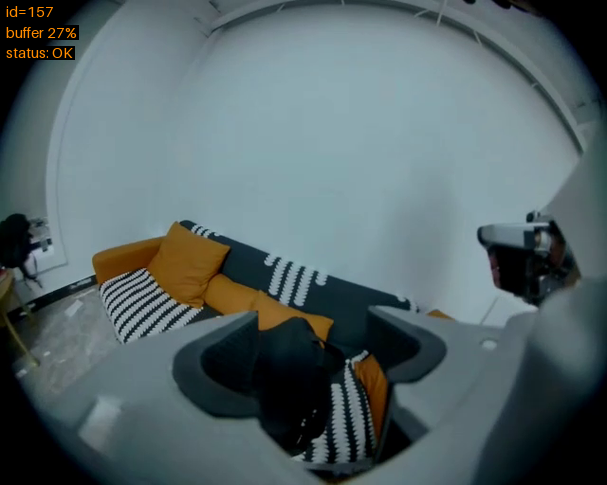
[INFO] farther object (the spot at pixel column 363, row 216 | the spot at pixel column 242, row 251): the spot at pixel column 242, row 251
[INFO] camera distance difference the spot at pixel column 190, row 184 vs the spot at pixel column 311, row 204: 12.9cm
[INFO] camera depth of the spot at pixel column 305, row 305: 60.1cm
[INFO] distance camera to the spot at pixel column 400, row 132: 45.5cm
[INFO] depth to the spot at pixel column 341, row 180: 55.9cm
